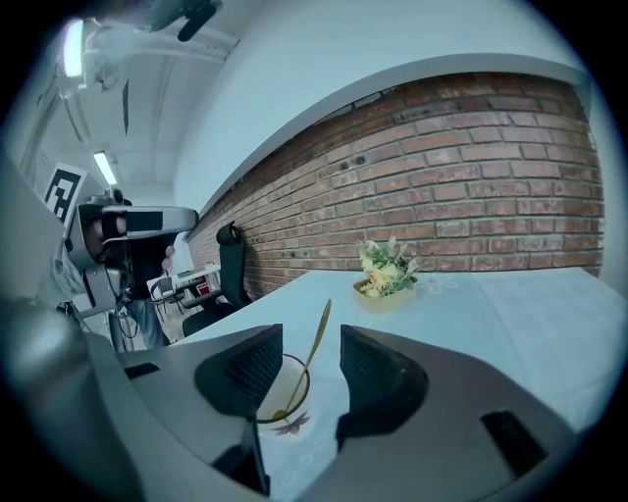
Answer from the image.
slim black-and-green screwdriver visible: no
